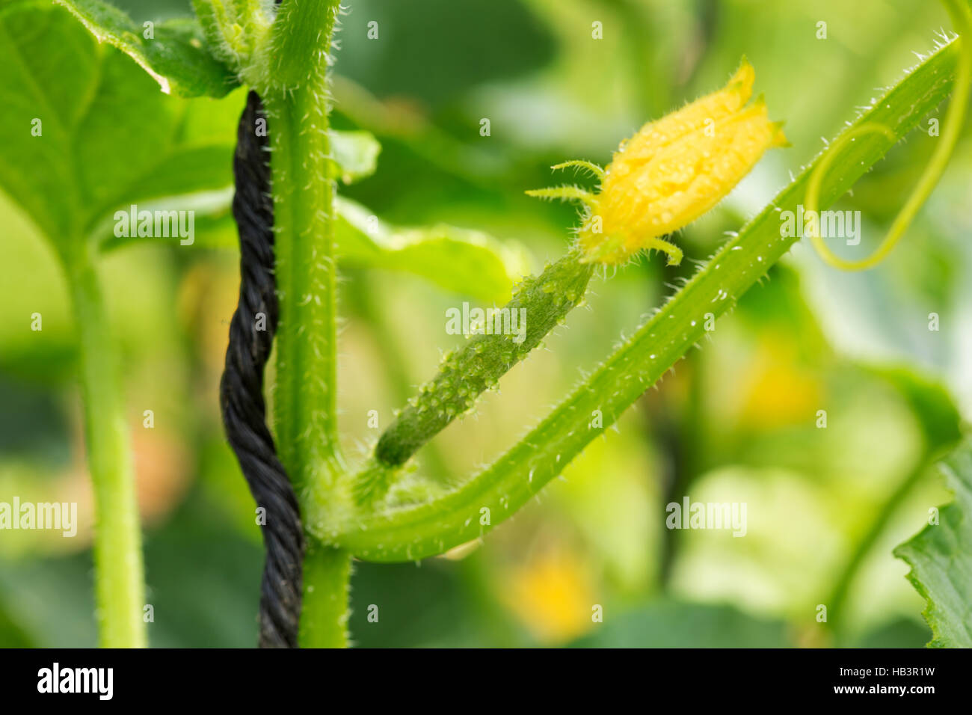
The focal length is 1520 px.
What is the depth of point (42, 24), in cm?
29.9
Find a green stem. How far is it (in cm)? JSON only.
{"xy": [640, 349], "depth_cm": 25.7}
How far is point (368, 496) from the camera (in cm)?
27.0
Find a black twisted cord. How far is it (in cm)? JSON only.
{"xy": [251, 387], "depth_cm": 27.0}
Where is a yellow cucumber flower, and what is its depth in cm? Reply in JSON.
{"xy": [673, 173], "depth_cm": 24.6}
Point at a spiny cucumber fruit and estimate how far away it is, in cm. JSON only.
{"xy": [486, 358], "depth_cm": 25.5}
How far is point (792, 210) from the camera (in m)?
0.254
